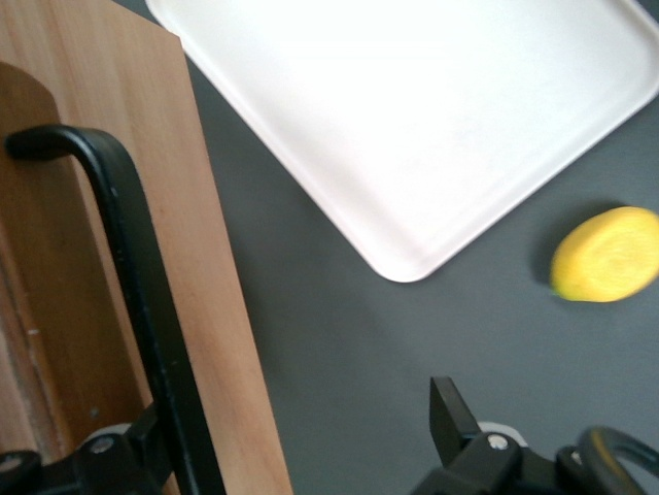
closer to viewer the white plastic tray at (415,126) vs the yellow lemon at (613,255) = The yellow lemon.
